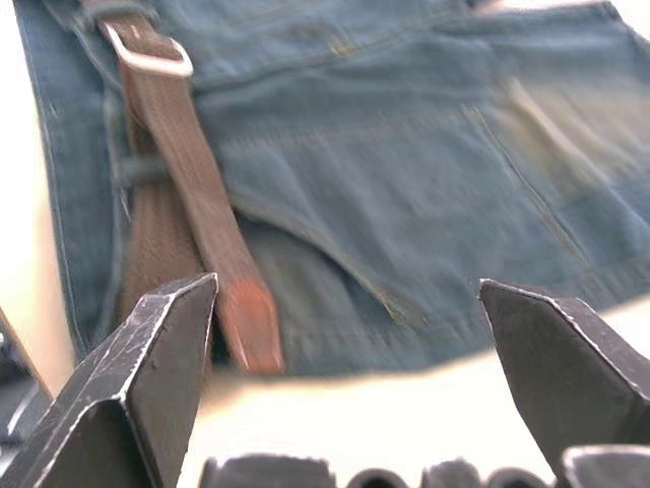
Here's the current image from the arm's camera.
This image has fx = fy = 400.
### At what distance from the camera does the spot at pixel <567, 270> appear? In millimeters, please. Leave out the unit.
222

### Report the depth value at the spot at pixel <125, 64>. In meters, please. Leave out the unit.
0.222

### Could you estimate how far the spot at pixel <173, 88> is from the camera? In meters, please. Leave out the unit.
0.228

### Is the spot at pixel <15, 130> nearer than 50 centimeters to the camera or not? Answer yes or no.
Yes.

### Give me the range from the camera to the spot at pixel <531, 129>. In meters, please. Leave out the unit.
0.277

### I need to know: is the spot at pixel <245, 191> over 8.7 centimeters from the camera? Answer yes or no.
Yes.

